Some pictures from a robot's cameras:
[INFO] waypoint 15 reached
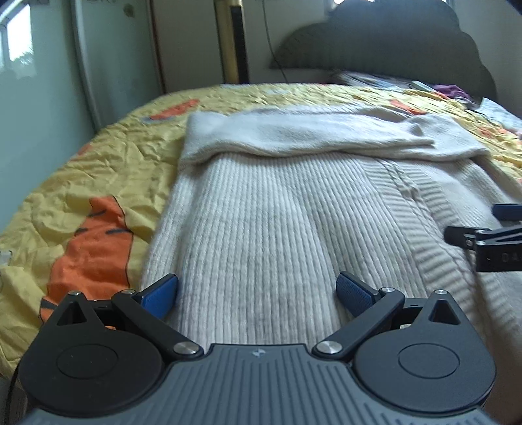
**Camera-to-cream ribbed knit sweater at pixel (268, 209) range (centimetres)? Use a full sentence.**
The distance from the camera to the cream ribbed knit sweater at pixel (268, 209) comes out to 20.1 cm.

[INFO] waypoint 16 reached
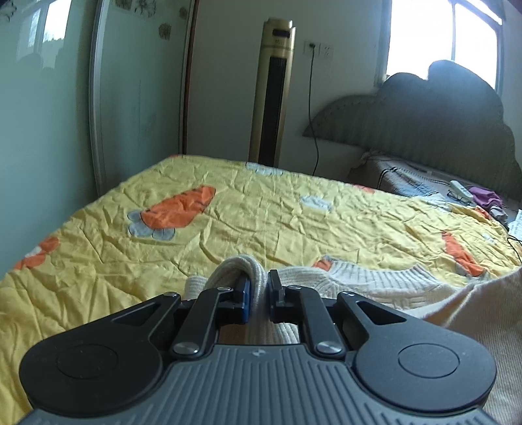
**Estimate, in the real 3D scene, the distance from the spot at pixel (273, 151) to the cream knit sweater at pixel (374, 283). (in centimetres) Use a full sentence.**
Taking depth into account, the spot at pixel (273, 151) and the cream knit sweater at pixel (374, 283) are 77.6 cm apart.

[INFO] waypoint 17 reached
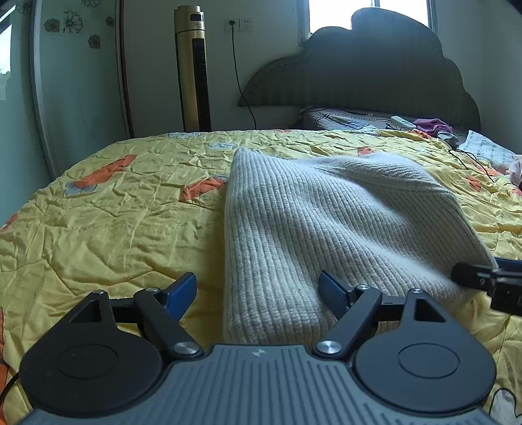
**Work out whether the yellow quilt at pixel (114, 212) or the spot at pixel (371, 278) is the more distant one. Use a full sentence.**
Of the yellow quilt at pixel (114, 212) and the spot at pixel (371, 278), the one sitting further away is the yellow quilt at pixel (114, 212).

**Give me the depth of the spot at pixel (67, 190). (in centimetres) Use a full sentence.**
The picture puts the spot at pixel (67, 190) at a depth of 37.5 cm.

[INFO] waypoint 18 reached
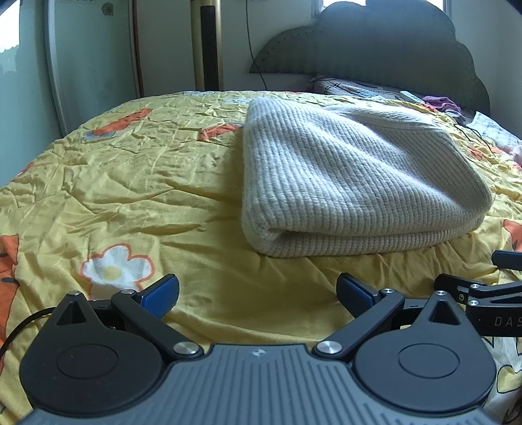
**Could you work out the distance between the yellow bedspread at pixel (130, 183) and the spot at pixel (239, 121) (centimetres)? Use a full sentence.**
The distance of the yellow bedspread at pixel (130, 183) from the spot at pixel (239, 121) is about 25.4 cm.

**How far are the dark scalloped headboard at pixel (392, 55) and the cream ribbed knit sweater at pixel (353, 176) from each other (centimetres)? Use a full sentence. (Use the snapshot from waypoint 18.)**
The direct distance between the dark scalloped headboard at pixel (392, 55) and the cream ribbed knit sweater at pixel (353, 176) works out to 167.3 cm.

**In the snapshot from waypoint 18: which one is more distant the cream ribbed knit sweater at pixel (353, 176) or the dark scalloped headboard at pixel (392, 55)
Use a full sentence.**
Of the cream ribbed knit sweater at pixel (353, 176) and the dark scalloped headboard at pixel (392, 55), the one sitting further away is the dark scalloped headboard.

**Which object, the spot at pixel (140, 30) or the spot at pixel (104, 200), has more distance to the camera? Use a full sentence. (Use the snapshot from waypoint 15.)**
Of the spot at pixel (140, 30) and the spot at pixel (104, 200), the one farther from the camera is the spot at pixel (140, 30).

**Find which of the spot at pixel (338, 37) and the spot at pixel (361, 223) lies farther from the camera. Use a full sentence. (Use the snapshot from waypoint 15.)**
Of the spot at pixel (338, 37) and the spot at pixel (361, 223), the more remote from the camera is the spot at pixel (338, 37).

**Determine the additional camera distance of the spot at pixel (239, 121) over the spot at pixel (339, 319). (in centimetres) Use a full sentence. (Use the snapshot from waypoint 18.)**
Subtracting the depth of the spot at pixel (339, 319) from that of the spot at pixel (239, 121) gives 29.7 cm.

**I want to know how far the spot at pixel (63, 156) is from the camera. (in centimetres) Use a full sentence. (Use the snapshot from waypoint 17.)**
The distance between the lens and the spot at pixel (63, 156) is 77.8 cm.

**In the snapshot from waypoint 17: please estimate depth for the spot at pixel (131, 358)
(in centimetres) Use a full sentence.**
The distance from the camera to the spot at pixel (131, 358) is 5.2 cm.

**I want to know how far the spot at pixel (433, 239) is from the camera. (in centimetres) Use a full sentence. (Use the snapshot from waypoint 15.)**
The picture puts the spot at pixel (433, 239) at a depth of 16.3 cm.

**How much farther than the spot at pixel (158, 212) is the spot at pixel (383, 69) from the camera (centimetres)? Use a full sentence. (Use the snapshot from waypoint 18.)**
Seen from the camera, the spot at pixel (383, 69) lies further off than the spot at pixel (158, 212) by about 104.0 cm.

